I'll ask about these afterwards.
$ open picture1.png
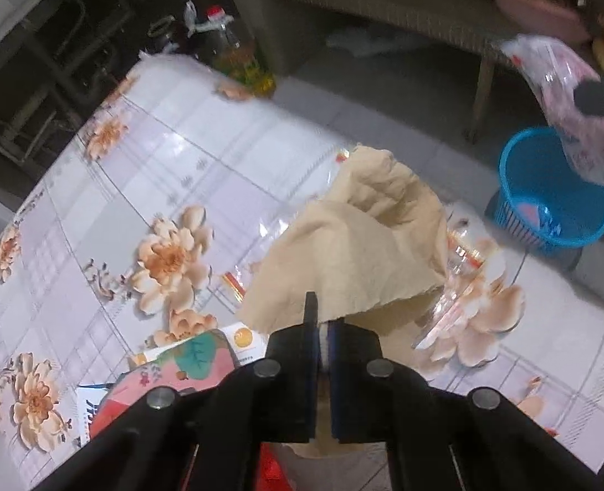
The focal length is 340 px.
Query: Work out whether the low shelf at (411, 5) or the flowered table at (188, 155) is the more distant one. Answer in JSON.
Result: {"answer": "low shelf"}
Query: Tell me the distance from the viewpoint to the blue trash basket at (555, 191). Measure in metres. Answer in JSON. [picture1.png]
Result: {"answer_m": 0.613}
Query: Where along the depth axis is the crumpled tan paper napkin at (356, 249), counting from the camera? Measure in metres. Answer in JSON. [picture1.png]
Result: {"answer_m": 0.127}
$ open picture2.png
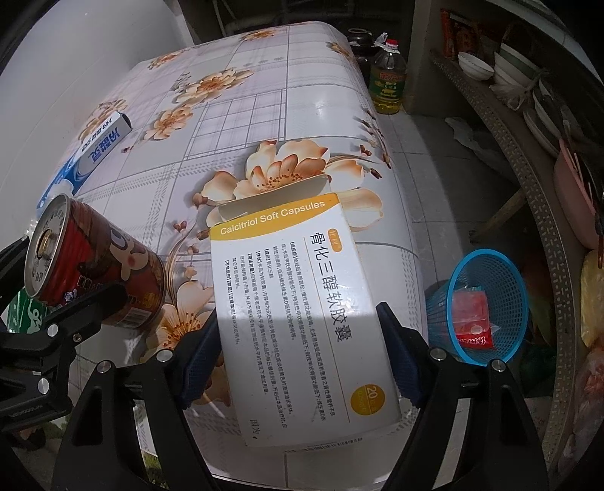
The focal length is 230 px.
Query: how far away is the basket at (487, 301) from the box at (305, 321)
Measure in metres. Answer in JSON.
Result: {"answer_m": 0.617}
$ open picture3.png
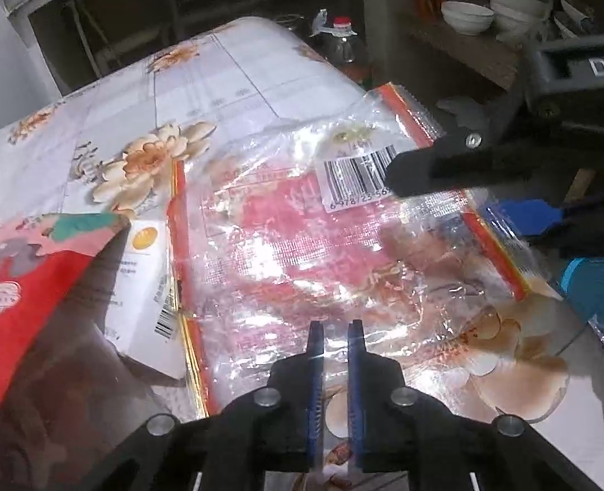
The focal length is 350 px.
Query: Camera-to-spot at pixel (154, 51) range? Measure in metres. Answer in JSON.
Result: {"answer_m": 1.175}
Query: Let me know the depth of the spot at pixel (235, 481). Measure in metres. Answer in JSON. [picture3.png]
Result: {"answer_m": 0.053}
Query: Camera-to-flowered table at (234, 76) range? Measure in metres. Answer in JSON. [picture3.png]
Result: {"answer_m": 0.327}
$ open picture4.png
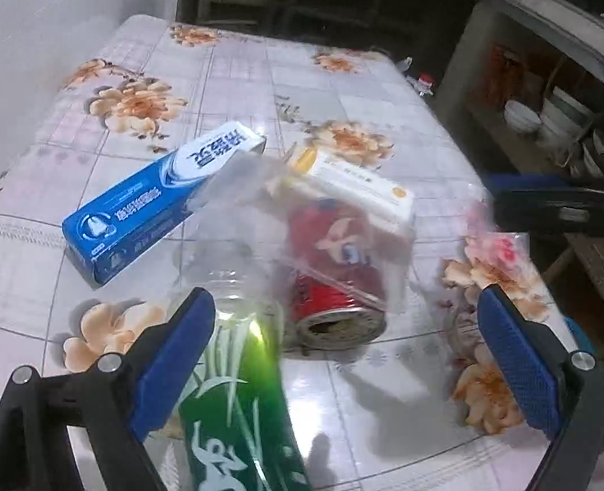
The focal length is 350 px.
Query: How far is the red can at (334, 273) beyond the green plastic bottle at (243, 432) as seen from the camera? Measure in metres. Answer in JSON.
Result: {"answer_m": 0.067}
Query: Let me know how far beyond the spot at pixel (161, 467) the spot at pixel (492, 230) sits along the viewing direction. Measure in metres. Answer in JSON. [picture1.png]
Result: {"answer_m": 0.195}
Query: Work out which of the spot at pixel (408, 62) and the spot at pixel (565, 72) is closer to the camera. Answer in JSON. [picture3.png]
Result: {"answer": "spot at pixel (565, 72)"}
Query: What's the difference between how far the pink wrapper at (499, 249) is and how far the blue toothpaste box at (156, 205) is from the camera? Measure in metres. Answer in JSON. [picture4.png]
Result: {"answer_m": 0.096}
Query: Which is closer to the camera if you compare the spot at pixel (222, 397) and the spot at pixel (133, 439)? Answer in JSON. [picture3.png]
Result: {"answer": "spot at pixel (133, 439)"}
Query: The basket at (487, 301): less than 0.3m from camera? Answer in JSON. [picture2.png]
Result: {"answer": false}
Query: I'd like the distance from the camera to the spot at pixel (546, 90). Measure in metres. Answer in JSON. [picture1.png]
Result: {"answer_m": 0.109}
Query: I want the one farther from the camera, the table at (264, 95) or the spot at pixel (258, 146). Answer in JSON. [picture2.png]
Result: {"answer": "table at (264, 95)"}
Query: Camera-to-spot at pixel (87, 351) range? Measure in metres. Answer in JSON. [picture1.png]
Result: {"answer_m": 0.300}
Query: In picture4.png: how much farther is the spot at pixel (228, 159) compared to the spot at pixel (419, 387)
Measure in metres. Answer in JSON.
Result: {"answer_m": 0.062}
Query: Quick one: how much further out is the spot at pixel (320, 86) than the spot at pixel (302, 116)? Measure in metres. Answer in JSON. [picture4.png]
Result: {"answer_m": 0.072}
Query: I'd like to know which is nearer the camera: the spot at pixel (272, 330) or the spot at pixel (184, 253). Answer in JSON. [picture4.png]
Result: {"answer": "spot at pixel (272, 330)"}
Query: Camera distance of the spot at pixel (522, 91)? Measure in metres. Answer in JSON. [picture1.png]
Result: {"answer_m": 0.801}
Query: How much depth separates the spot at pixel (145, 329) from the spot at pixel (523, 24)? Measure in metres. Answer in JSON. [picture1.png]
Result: {"answer_m": 0.132}
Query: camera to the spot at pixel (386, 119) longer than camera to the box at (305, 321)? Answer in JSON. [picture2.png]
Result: {"answer": true}
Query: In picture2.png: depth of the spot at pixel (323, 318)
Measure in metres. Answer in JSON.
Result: {"answer_m": 0.092}
